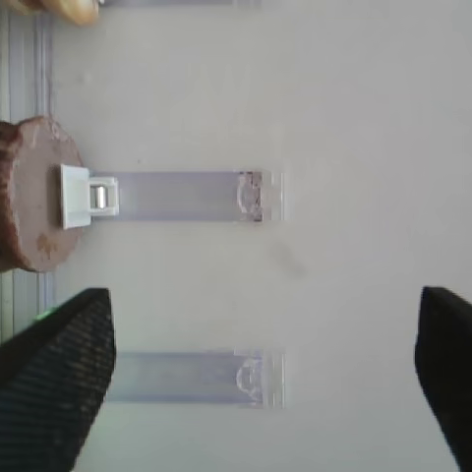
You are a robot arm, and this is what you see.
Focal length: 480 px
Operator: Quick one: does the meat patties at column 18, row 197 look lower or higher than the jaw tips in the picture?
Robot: higher
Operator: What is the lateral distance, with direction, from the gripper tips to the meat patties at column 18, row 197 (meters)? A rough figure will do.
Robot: 0.13 left
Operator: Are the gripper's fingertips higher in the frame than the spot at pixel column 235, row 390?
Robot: yes
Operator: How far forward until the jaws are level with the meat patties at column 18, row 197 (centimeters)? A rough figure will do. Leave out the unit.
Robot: 14
